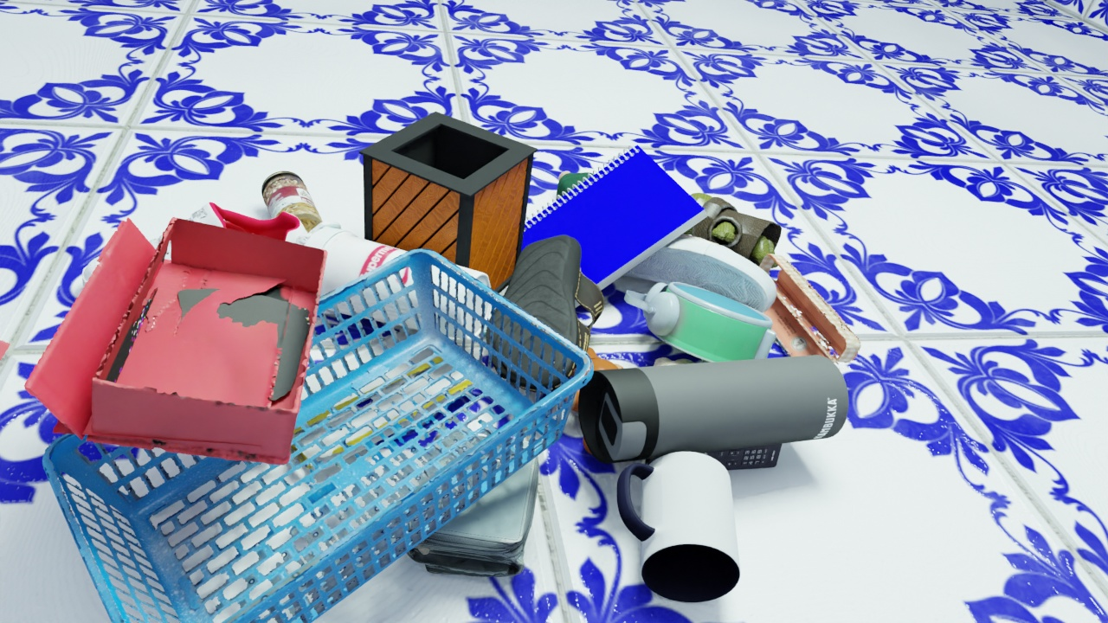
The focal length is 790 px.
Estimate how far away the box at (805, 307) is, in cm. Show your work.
Edge pixels: (760, 264), (850, 362)
Real span across the line of sight ≈ 15.8 cm
Span in the image = √((850 − 760)² + (362 − 264)²) = 133 px
Depth = focal length × real span ÷ span in the image = 790 × 15.8 ÷ 133 = 93.8 cm
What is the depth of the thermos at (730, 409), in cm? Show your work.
Edge pixels: (578, 419), (847, 395)
Real span across the line of sight ≈ 25.1 cm
Span in the image = √((847 − 578)² + (419 − 395)²) = 270 px
Depth = focal length × real span ÷ span in the image = 790 × 25.1 ÷ 270 = 73.4 cm
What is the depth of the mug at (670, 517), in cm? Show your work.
Edge pixels: (679, 451), (679, 602)
Real span across the line of sight ≈ 12.6 cm
Span in the image = 602 − 451 = 151 px
Depth = focal length × real span ÷ span in the image = 790 × 12.6 ÷ 151 = 65.9 cm
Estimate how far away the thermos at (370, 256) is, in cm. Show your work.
Edge pixels: (287, 235), (488, 286)
Real span across the line of sight ≈ 22.2 cm
Span in the image = √((488 − 287)² + (286 − 235)²) = 207 px
Depth = focal length × real span ÷ span in the image = 790 × 22.2 ÷ 207 = 84.7 cm
